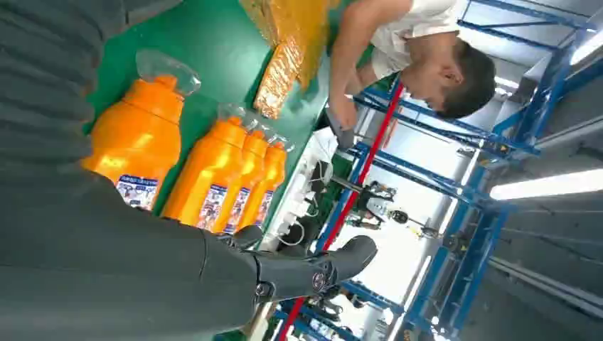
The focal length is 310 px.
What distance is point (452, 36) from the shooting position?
2.636 feet

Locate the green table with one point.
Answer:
[206,42]

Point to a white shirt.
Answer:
(389, 45)

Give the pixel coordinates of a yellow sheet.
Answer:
(292, 42)
